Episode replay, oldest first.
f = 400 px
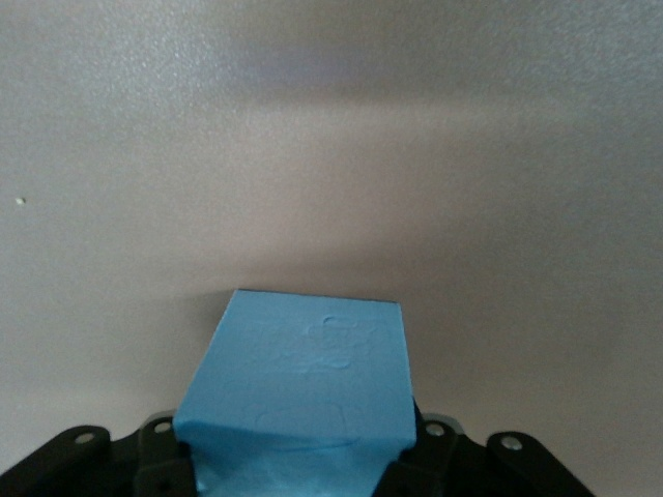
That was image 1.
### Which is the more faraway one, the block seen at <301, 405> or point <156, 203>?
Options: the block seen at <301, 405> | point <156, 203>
point <156, 203>

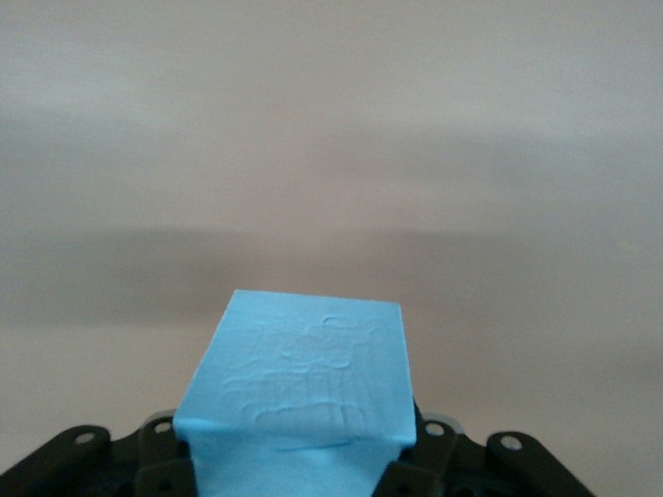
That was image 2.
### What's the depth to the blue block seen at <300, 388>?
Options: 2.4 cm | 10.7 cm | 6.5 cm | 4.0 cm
10.7 cm

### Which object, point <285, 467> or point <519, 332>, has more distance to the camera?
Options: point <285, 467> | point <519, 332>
point <519, 332>

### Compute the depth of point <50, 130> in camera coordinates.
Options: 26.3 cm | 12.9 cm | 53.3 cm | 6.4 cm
26.3 cm

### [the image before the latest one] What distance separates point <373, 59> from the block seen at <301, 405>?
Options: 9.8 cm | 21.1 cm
9.8 cm

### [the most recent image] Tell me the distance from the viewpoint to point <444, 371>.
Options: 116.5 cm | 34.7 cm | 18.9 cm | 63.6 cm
34.7 cm

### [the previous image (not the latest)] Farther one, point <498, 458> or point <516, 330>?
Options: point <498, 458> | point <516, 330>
point <516, 330>

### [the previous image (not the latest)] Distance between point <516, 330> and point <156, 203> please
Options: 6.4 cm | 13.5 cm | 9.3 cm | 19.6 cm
13.5 cm

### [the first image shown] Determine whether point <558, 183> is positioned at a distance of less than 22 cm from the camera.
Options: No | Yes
Yes

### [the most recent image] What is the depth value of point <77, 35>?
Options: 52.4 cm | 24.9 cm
24.9 cm

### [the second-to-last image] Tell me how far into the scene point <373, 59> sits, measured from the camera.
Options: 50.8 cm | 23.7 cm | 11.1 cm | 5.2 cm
11.1 cm

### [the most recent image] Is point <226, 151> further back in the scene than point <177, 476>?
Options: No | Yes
Yes

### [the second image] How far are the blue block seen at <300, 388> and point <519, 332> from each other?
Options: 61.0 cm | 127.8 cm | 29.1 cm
29.1 cm

